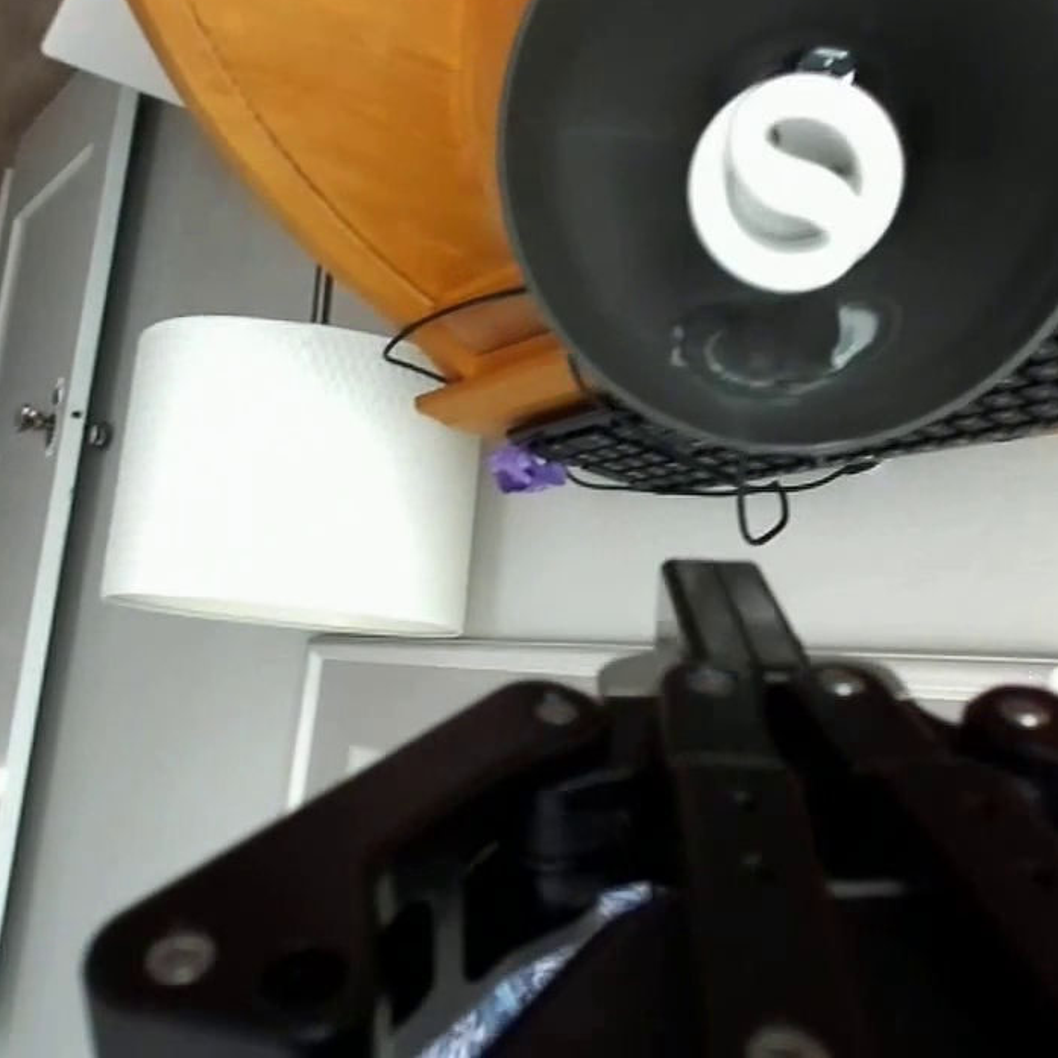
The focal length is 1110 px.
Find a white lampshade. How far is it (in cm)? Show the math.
Pixel: (298, 474)
Endpoints: (122, 450), (476, 496)
Size in pixels = sqrt((476 - 122)^2 + (496 - 450)^2) = 357 px
Real size ≈ 29.9 cm
Depth = focal length * real size / size in pixels = 1110 * 29.9 / 357 = 93.0 cm
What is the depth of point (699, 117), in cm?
25.4
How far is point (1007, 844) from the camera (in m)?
0.092
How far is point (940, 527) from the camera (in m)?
0.694
